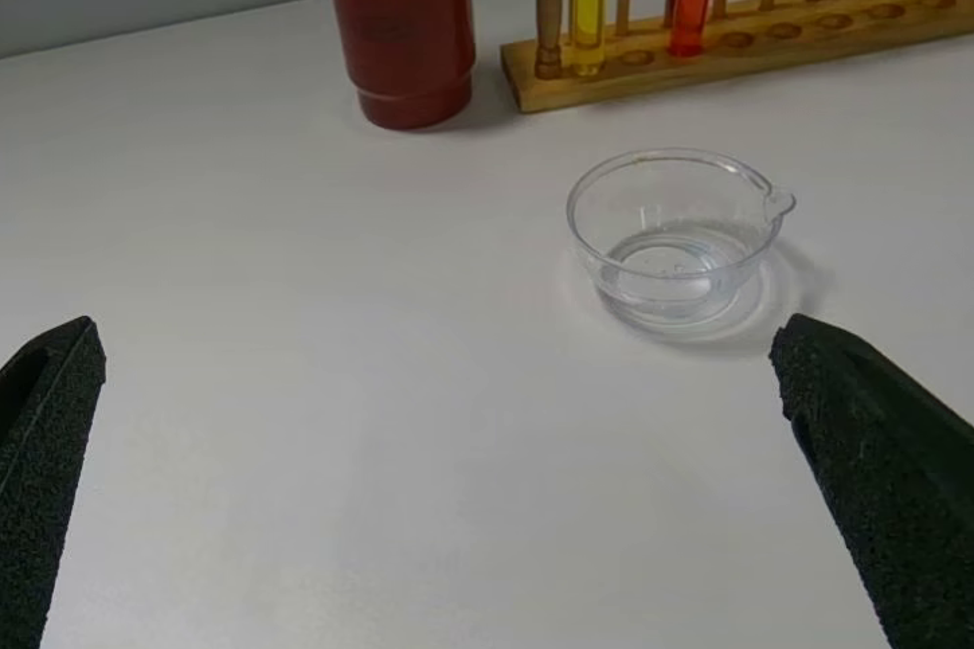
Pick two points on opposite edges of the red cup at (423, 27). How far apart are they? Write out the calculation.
Physical size ≈ 7.3 cm
Edge pixels: (340, 31), (471, 26)
Size in the image = √((471 - 340)² + (31 - 26)²) = 131 px
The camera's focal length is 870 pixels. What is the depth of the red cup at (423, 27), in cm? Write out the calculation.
Distance = focal length · physical size / size in the image = 870 · 7.3 / 131 = 48.5 cm
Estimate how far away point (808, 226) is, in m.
0.399
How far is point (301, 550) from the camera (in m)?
0.327
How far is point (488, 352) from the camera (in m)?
0.380
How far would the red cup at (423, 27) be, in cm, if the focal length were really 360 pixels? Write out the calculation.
Distance = focal length · physical size / size in the image = 360 · 7.3 / 131 = 20.1 cm
